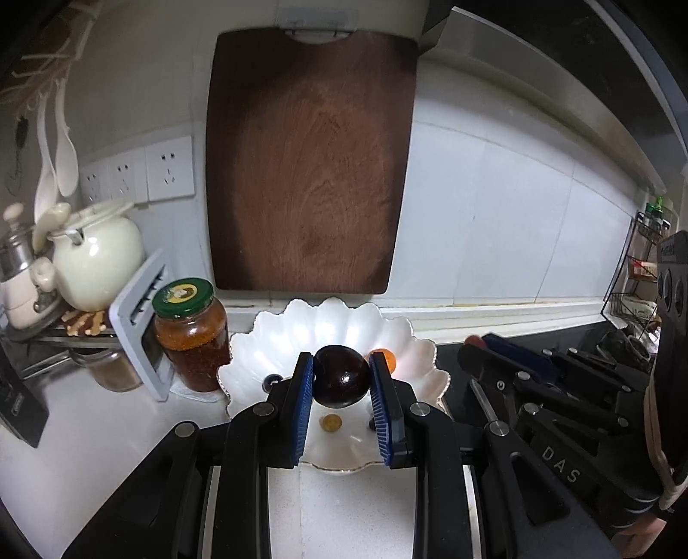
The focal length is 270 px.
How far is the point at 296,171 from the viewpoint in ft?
1.005

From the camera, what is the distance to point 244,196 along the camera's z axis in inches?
12.39

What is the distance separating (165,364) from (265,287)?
197 mm

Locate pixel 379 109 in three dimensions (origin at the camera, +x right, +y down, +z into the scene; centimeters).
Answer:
(4.9, -22.8, 27.2)

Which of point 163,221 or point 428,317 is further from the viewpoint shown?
point 428,317

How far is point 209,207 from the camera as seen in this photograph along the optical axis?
1.035 ft

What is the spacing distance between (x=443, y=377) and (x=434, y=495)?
28.6cm

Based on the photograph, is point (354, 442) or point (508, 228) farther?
point (508, 228)

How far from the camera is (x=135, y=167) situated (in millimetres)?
279

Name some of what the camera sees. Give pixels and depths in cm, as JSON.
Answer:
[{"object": "white scalloped bowl", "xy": [275, 336], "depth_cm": 38.5}]

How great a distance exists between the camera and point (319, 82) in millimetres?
247

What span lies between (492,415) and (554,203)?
0.423m

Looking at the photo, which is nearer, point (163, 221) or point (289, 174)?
point (289, 174)

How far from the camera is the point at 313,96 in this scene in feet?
0.845

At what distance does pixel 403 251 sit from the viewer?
0.415 m

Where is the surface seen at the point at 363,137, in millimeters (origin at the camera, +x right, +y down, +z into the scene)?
(29, -194, 290)

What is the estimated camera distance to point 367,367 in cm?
11.7

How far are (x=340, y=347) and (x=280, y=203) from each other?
10.25 inches
